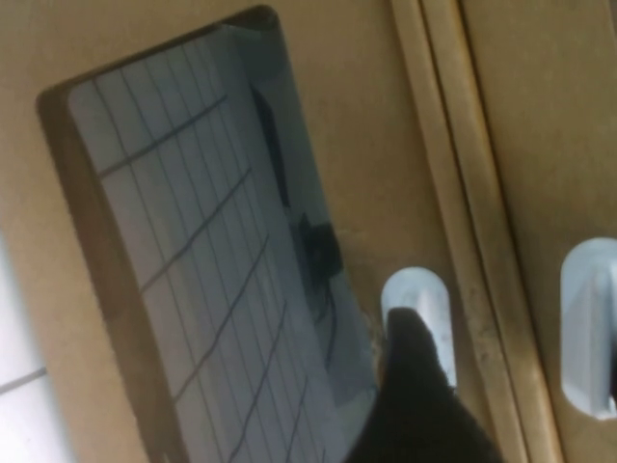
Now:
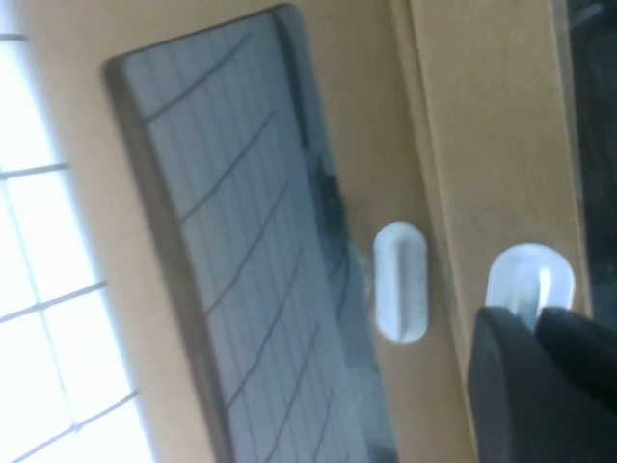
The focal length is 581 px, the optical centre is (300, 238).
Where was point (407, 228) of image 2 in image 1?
[423, 273]
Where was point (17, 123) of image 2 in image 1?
out of view
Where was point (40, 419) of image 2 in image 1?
out of view
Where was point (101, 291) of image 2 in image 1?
[45, 378]
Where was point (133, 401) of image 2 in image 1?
out of view
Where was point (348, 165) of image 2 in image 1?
[342, 200]
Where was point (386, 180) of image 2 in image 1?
[391, 216]
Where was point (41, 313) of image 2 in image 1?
out of view
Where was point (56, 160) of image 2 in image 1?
out of view
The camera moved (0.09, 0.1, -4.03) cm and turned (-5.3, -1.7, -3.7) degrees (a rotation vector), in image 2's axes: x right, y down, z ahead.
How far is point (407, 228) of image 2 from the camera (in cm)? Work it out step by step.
Match in image 1: (423, 273)
Lens distortion: small
Without the rotation = (423, 273) rotated by (5.3, 1.7, 3.7) degrees = (440, 228)
Shift in x = 440 - 407 = 33 px
Pixels from centre = 440 - 300 = 140 px
Depth = (focal length · move right - pixels from centre · move ahead) / shift = (581 · 0.09 - 140 · (-4.03)) / 33 = (52.29 - (-564.2)) / 33 = 616.49 / 33 = 18.7 cm
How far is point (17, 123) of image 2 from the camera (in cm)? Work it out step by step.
Match in image 1: out of view, so can't triangulate
Depth by eye ≈ 22.0 cm
